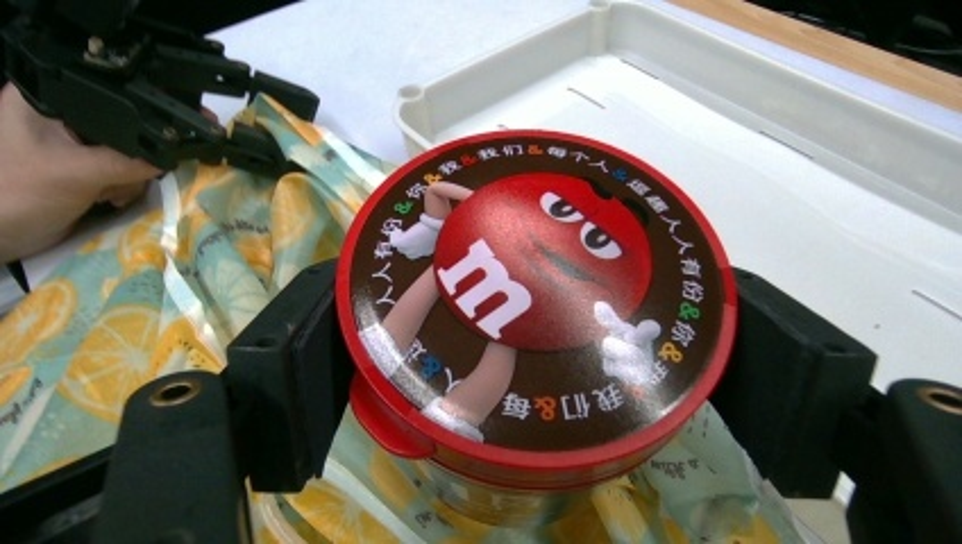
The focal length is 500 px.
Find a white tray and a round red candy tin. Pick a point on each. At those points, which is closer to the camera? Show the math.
White tray: at (813, 157), depth: about 29.0 cm
Round red candy tin: at (536, 279), depth: about 8.2 cm
Comparison: 8.2 < 29.0
Answer: round red candy tin
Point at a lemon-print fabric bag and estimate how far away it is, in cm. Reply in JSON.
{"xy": [134, 316], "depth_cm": 18.6}
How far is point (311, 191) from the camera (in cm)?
23.1
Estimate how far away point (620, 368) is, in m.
0.075
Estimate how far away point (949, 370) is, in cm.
20.7
